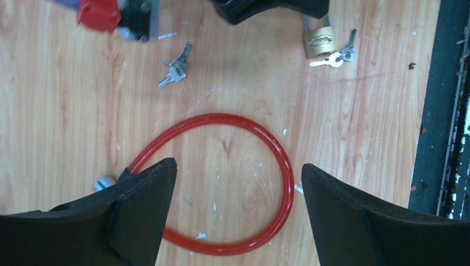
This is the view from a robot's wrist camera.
fingertip advance needed to reach the key at (333, 61): 0.147 meters
the padlock at (318, 38) offset left or right of the gripper: Right 0.084 meters
the padlock at (318, 38) forward distance from tips along the gripper's axis: 0.167 meters
